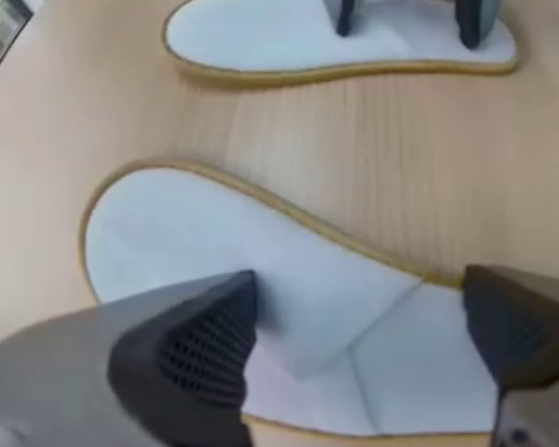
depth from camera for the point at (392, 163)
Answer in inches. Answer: Maybe 4 inches.
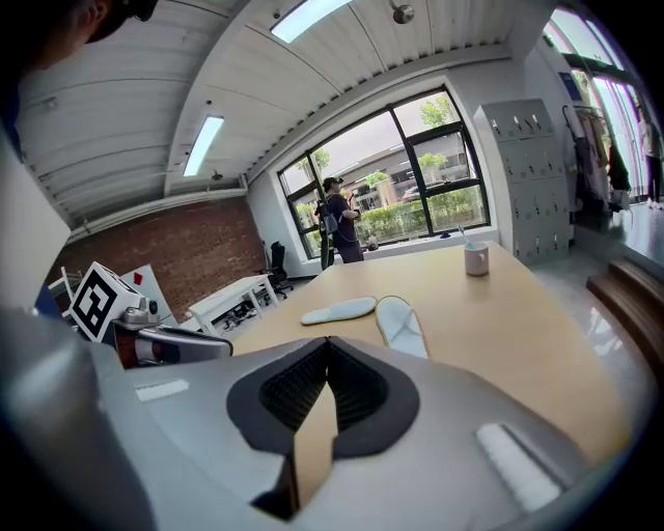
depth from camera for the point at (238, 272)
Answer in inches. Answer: Maybe 122 inches.
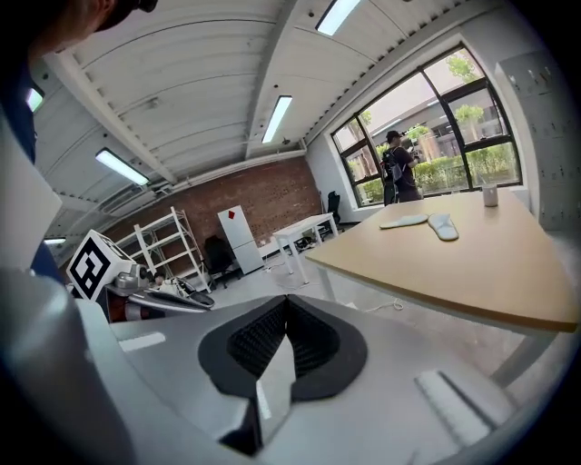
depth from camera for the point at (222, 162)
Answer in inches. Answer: Maybe 119 inches.
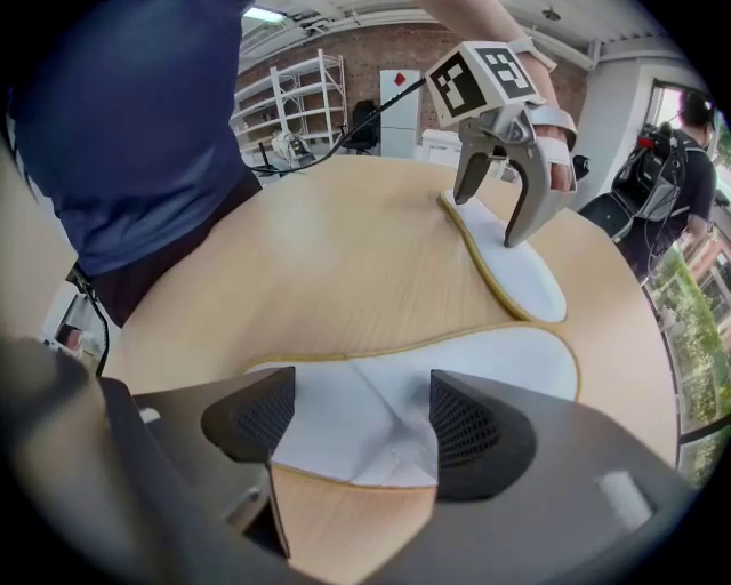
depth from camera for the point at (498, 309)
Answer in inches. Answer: Maybe 6 inches.
